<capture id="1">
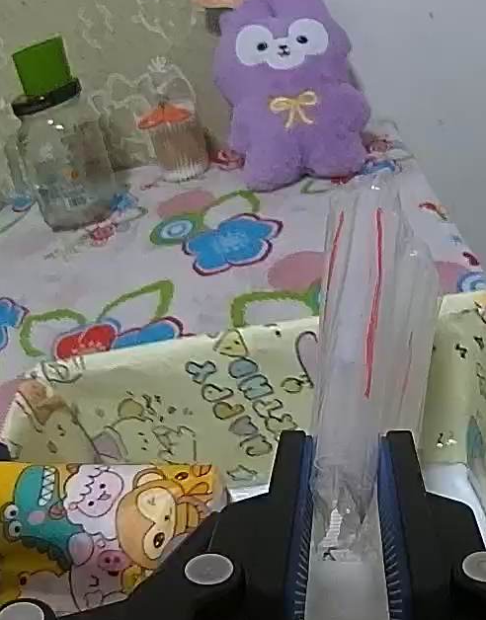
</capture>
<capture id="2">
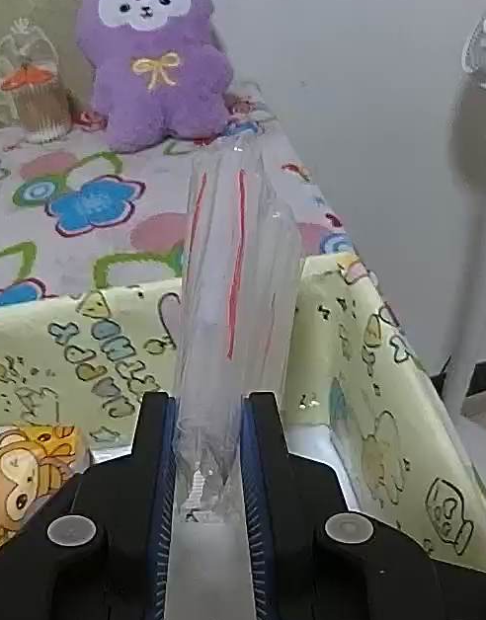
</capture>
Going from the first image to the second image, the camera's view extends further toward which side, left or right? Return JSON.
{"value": "right"}
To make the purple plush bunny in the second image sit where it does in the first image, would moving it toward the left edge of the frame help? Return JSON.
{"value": "no"}
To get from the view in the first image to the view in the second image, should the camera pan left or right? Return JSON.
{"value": "right"}
